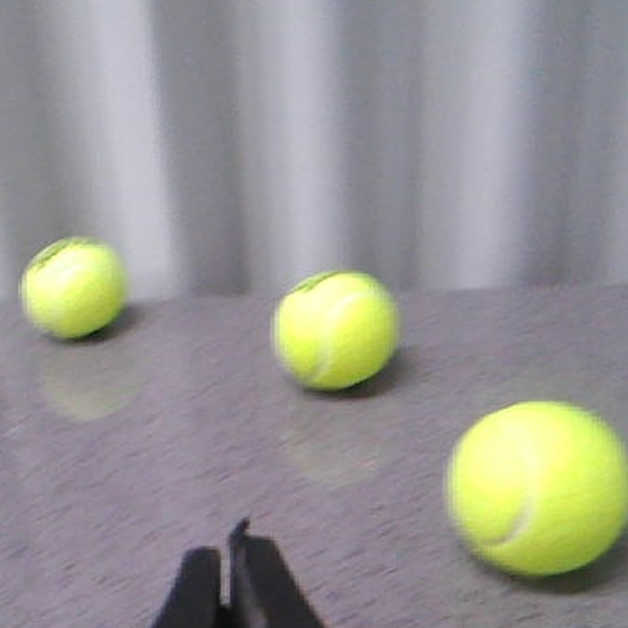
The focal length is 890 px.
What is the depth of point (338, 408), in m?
0.488
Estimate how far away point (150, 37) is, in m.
0.593
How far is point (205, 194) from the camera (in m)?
0.655
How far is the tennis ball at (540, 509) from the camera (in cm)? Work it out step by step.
Real size ~ 6.5 cm
Edge pixels: (540, 402), (540, 575)
Size in the image = 575 - 402 = 173 px
Depth = focal length * real size / size in the image = 890 * 6.5 / 173 = 33.4 cm
